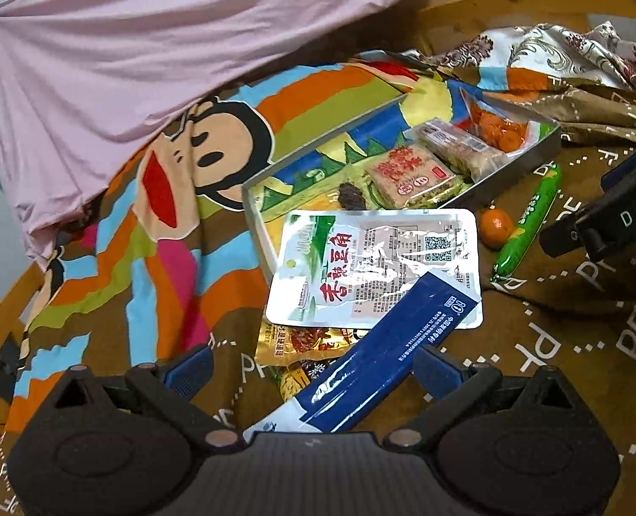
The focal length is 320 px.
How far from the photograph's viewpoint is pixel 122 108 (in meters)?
0.59

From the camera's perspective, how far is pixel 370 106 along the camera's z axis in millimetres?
479

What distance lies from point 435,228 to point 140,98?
2.335ft

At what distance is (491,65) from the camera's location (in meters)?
0.39

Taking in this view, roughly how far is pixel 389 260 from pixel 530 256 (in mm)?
110

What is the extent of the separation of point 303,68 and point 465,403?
0.66 metres

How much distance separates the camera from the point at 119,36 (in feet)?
1.69

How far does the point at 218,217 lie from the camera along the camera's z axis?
43.3cm

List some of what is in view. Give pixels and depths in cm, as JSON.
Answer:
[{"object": "blue-and-white packet", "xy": [379, 358], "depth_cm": 17.6}]

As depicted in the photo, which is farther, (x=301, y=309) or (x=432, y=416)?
(x=301, y=309)

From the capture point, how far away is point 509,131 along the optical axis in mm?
282

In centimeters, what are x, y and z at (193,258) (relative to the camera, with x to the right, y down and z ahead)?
(-14.8, -0.1, 35.2)

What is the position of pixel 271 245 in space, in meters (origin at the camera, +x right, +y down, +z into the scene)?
(-0.055, -0.014, 0.363)

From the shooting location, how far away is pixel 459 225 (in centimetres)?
22.3

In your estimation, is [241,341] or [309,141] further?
[309,141]

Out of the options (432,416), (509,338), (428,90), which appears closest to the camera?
(432,416)

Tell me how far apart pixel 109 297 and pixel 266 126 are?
1.237ft

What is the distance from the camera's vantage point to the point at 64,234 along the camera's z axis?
1.921ft
